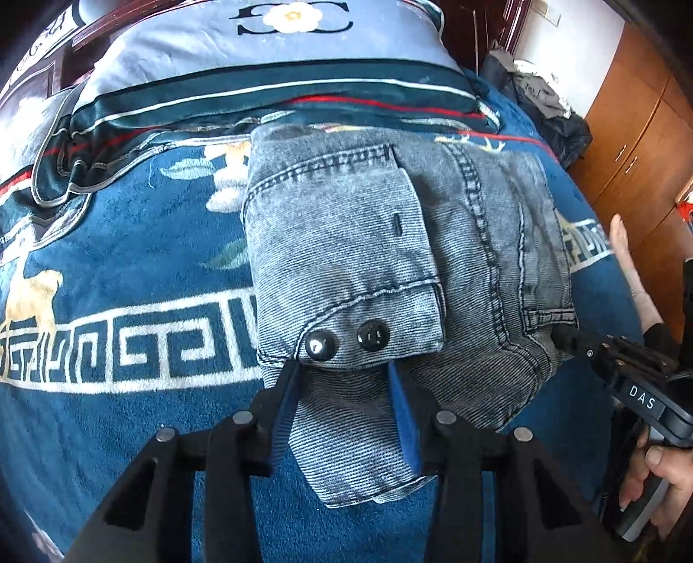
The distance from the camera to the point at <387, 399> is 11.2 cm.
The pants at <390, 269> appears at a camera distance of 11.4 cm.
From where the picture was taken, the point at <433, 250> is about 12.0 cm away.
